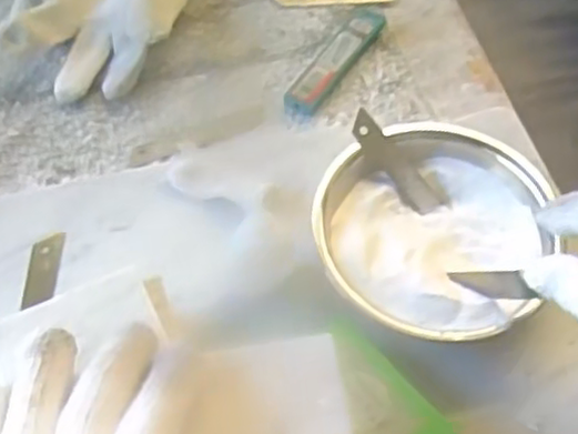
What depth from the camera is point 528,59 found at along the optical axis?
1.854m

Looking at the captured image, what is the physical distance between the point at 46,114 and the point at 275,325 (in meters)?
0.254

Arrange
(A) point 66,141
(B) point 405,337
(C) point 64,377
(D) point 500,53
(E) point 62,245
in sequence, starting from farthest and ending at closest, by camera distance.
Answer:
(D) point 500,53
(A) point 66,141
(E) point 62,245
(B) point 405,337
(C) point 64,377

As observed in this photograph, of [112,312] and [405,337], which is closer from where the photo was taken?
[112,312]

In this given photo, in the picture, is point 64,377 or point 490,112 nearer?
point 64,377

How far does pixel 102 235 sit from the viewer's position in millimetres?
501

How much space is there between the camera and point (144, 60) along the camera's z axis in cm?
58.1

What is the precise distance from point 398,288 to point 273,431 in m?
0.139

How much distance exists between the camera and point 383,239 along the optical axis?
0.464m

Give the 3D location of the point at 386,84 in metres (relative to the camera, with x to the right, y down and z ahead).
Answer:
(0.075, -0.101, 0.582)

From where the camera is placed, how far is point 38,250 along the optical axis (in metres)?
0.494

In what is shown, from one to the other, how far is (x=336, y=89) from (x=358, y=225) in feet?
0.485

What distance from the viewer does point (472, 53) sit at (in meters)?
0.610

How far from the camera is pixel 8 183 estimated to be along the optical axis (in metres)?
0.534

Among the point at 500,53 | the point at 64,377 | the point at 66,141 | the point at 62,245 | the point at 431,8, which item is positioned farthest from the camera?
the point at 500,53

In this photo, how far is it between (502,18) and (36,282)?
64.36 inches

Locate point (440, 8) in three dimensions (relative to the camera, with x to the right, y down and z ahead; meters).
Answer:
(0.128, -0.175, 0.635)

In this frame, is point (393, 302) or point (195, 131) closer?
point (393, 302)

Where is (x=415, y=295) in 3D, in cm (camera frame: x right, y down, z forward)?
(7.4, 4.6, 43.5)

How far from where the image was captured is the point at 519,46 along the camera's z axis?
1.863 m

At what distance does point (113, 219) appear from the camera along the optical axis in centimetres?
50.7

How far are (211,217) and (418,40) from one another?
0.792ft

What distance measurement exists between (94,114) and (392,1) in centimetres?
26.2
